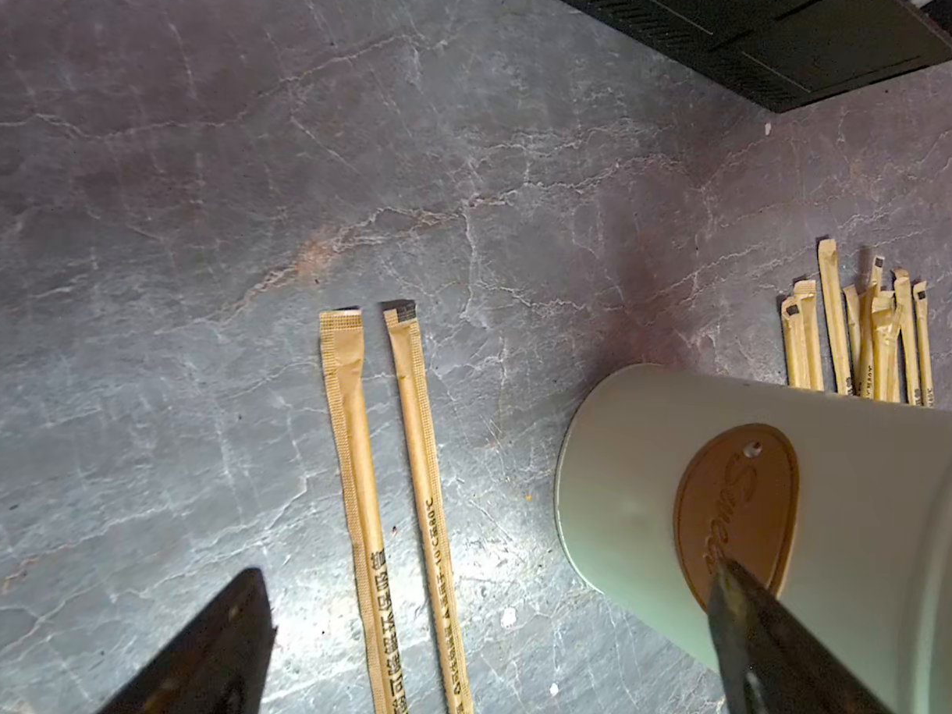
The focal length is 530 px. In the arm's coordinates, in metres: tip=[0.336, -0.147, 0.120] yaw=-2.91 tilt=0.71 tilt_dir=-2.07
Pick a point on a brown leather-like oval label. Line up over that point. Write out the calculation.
Brown leather-like oval label: pixel (737, 492)
Going straight down, the gripper lands at: (341, 453)
Error right in the picture ≈ 0.107 m
Error up in the picture ≈ -0.007 m
Picture right, in the arm's axes = (cos(yaw), sin(yaw)) = (cos(-2.91), sin(-2.91)) = (-0.973, -0.230)
Picture up, in the arm's axes = (-sin(yaw), cos(yaw)) = (0.230, -0.973)
Move = error right × picture right + error up × picture up = 0.107 × (-0.973, -0.230) + (-0.007) × (0.230, -0.973) = (-0.106, -0.018) m
Goal = tip + move = (0.336, -0.147) + (-0.106, -0.018) = (0.230, -0.165) m
Length of the move = √((-0.106)² + (-0.018)²) = 0.108 m
Lined up already (within 0.02 m)? 0.108 ≥ 0.02, so no
